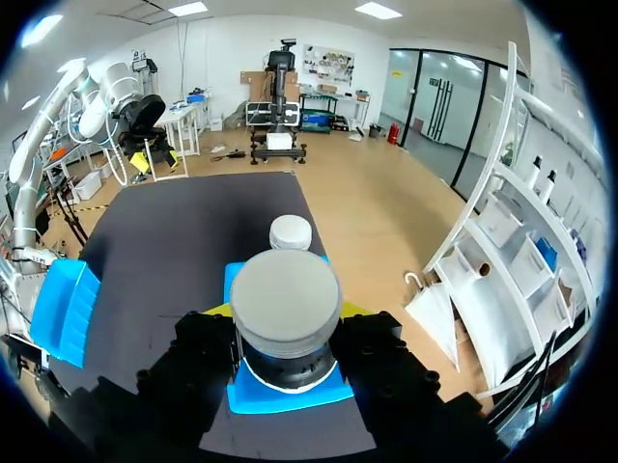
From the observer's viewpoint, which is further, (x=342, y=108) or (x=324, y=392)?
(x=342, y=108)

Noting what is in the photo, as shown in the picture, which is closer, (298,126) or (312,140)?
(312,140)

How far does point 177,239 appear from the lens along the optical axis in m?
0.425

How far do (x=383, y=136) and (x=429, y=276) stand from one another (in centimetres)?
356.7

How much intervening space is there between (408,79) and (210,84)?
3841mm

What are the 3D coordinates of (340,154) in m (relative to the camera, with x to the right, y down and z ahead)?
(0.622, -1.037, 2.817)

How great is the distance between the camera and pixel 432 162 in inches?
114.69

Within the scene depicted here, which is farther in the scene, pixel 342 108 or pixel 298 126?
pixel 342 108

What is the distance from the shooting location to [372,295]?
1.229 m

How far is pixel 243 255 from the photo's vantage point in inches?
16.44

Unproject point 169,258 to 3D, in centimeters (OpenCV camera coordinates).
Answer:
(-28.0, 7.3, 38.1)

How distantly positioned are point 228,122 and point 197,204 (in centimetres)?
356.2

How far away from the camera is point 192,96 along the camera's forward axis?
91.79 inches

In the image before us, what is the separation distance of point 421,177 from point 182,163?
340.4cm

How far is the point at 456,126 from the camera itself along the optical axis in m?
2.185

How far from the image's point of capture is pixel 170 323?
278mm

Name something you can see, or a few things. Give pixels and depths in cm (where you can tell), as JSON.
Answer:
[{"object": "white bottle", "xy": [285, 300]}, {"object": "dark bottle", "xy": [291, 232], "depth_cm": 18.8}]

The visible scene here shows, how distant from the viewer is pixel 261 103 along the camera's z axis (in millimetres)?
2918
